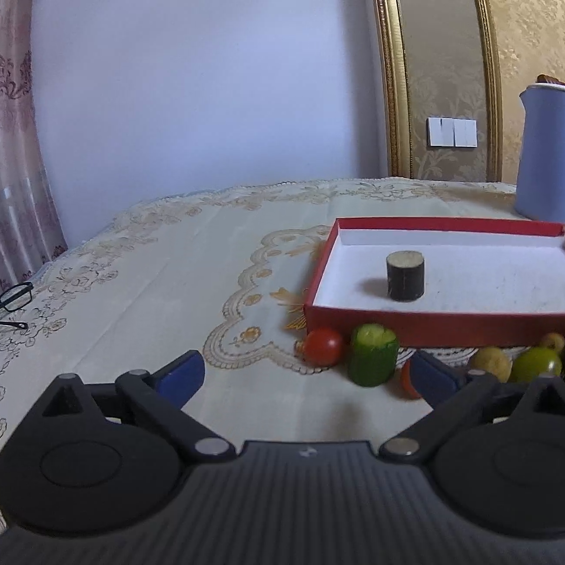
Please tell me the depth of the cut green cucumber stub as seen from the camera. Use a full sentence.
As far as I can tell, the cut green cucumber stub is 19.1 cm from the camera.
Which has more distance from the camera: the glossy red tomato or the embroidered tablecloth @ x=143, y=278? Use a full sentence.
Of the embroidered tablecloth and the glossy red tomato, the more remote from the camera is the embroidered tablecloth.
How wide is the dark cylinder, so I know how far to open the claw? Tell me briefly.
The width of the dark cylinder is 3.2 cm.
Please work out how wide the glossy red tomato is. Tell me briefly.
Measured across, the glossy red tomato comes to 2.8 cm.
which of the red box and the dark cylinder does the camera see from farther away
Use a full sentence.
Looking at the red box and the dark cylinder, the one further back is the dark cylinder.
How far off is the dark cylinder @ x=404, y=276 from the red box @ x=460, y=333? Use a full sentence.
Going straight from the red box to the dark cylinder covers 7.2 cm.
